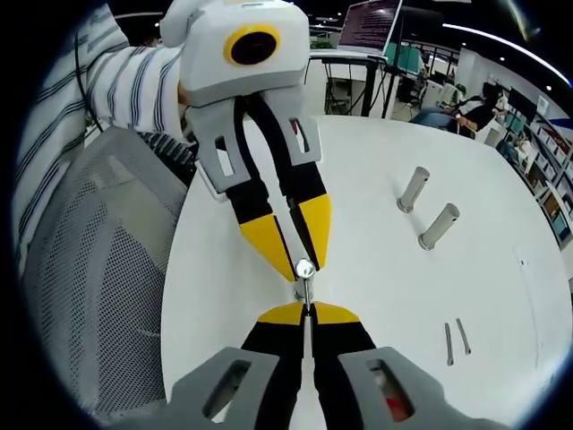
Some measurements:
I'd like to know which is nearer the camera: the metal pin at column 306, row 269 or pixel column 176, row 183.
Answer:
the metal pin at column 306, row 269
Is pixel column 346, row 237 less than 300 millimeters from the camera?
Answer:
yes
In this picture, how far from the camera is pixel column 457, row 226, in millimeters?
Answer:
217 millimeters
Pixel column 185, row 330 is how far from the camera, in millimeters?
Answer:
140 millimeters
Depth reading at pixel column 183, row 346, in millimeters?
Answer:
129 millimeters
